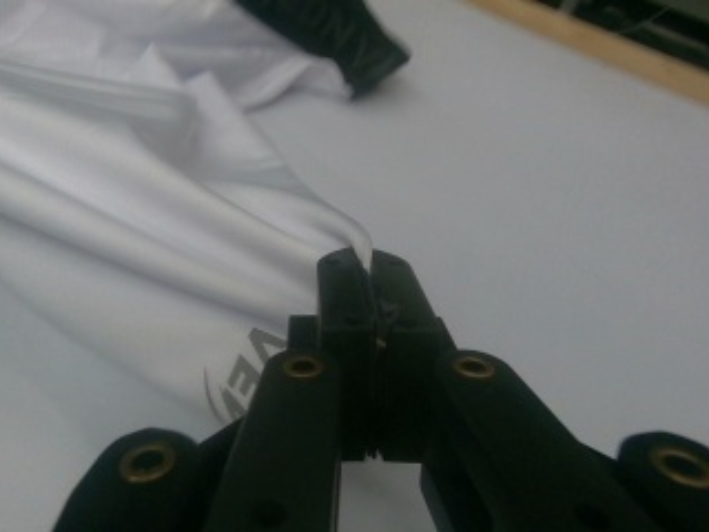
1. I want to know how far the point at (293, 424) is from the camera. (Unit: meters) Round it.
0.06 meters
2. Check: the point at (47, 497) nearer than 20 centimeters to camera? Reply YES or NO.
YES
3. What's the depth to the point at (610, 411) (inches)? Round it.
7 inches
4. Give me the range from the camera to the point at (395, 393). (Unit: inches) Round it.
3 inches
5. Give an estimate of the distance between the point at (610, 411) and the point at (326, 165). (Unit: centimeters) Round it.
15 centimeters
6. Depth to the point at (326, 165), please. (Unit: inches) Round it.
9 inches
